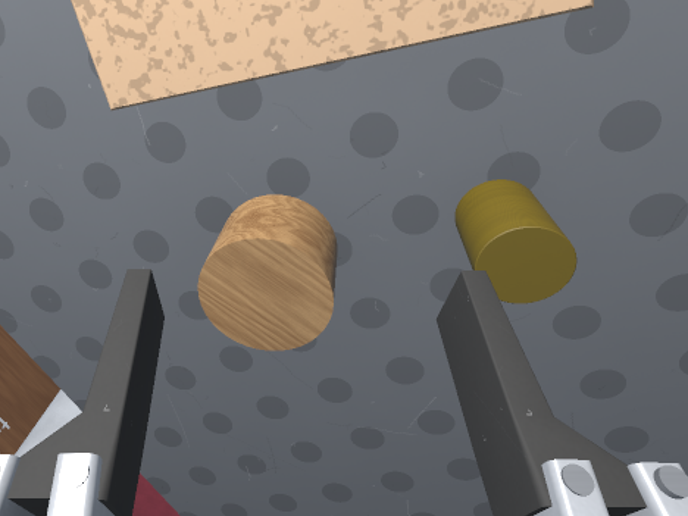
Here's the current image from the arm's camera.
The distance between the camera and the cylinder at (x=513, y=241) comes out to 14.4cm.
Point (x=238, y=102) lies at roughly 15.5cm from the camera.
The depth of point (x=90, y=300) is 20.3cm.
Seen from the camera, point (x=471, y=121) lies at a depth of 16.0cm.
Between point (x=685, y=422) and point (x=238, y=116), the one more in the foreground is point (x=238, y=116).
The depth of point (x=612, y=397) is 22.0cm.
